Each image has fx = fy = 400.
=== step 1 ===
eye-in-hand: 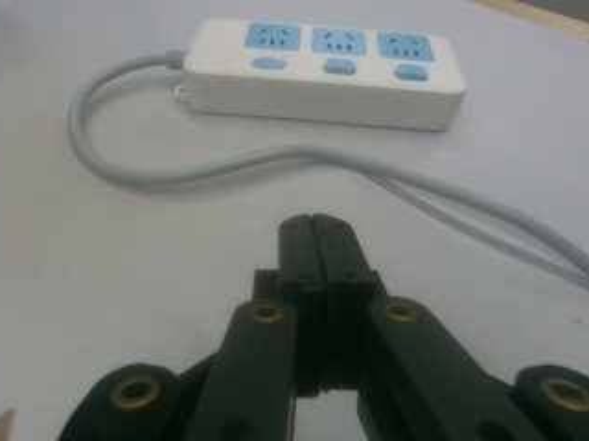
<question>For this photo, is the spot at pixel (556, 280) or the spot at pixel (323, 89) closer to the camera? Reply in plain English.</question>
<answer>The nearer one is the spot at pixel (556, 280).</answer>
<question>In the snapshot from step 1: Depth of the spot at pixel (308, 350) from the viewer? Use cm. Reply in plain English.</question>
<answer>The camera is 8.2cm from the spot at pixel (308, 350).</answer>
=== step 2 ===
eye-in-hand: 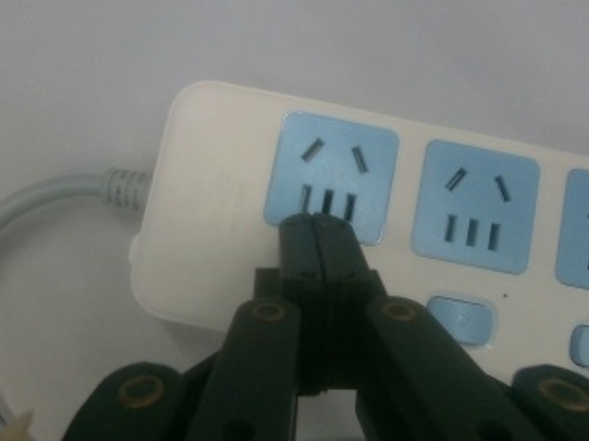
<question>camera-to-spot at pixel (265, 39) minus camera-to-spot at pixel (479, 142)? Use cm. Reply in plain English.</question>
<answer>By about 3.0cm.</answer>
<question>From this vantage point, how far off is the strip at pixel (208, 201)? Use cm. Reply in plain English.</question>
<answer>Maybe 11.3cm.</answer>
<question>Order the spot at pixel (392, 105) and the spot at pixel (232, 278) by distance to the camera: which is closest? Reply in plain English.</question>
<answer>The closer one is the spot at pixel (232, 278).</answer>
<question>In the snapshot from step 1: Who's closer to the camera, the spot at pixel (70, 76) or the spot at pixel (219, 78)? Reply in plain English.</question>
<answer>The spot at pixel (219, 78) is the nearer one.</answer>
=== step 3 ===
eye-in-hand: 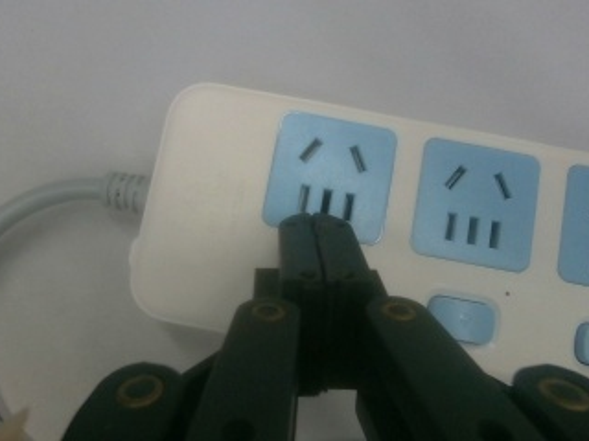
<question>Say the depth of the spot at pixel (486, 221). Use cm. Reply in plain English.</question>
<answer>Somewhere near 11.6cm.</answer>
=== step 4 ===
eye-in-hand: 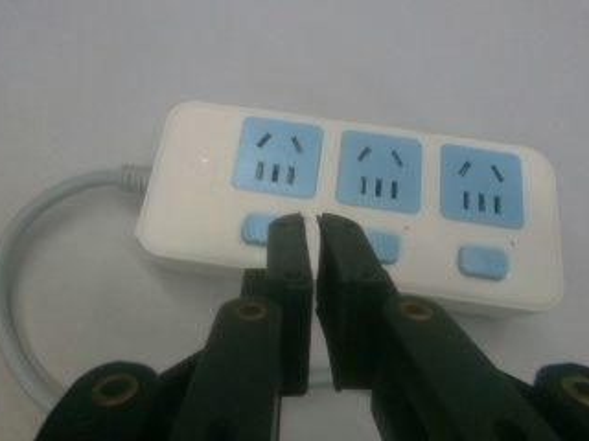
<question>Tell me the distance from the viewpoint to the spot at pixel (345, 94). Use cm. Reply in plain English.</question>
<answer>Maybe 21.4cm.</answer>
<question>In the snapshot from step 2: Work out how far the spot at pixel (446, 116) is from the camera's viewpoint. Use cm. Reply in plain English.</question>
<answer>Roughly 15.3cm from the viewpoint.</answer>
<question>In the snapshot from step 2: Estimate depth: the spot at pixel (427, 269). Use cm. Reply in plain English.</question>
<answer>It's about 11.5cm away.</answer>
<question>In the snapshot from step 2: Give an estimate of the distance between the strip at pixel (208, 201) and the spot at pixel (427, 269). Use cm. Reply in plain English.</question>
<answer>6.5cm or so.</answer>
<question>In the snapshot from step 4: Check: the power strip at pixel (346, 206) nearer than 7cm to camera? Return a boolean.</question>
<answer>false</answer>
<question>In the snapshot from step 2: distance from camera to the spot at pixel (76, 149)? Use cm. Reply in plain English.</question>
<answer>14.1cm, roughly.</answer>
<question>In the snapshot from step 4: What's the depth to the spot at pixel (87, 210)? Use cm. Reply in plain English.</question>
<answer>Roughly 18.4cm from the viewpoint.</answer>
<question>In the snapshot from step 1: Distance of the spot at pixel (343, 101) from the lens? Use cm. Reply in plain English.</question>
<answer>About 23.6cm.</answer>
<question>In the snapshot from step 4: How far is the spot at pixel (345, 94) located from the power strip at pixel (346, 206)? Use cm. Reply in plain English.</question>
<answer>It comes to 8.1cm.</answer>
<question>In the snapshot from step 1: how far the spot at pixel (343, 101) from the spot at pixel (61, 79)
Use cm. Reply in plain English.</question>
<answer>The distance is about 18.9cm.</answer>
